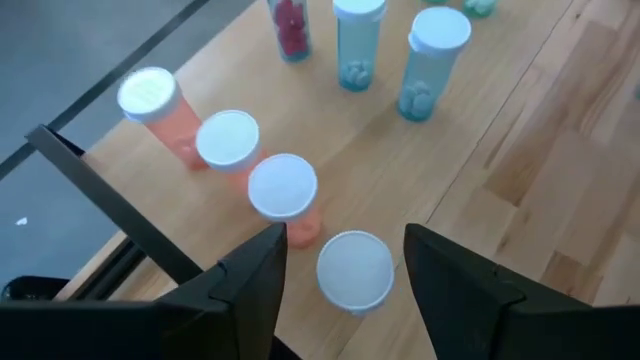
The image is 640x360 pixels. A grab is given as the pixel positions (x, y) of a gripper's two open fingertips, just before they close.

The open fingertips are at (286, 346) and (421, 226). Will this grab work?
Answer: Yes

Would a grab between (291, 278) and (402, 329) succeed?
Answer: Yes

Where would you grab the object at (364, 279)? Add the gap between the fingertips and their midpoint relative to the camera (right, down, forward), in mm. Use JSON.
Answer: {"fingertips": [[299, 263], [412, 295]], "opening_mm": 48, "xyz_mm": [13, 40, 135]}

